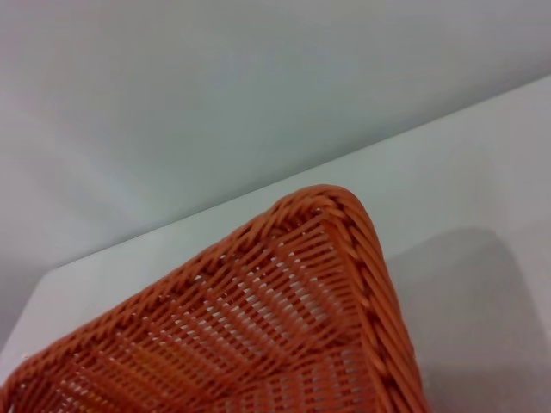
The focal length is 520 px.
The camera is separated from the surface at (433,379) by 29.4 centimeters.
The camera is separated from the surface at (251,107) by 47.1 centimeters.
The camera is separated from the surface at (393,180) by 41.8 centimeters.
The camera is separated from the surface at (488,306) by 30.1 centimeters.
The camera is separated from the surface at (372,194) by 42.3 centimeters.
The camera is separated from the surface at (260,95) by 46.1 centimeters.
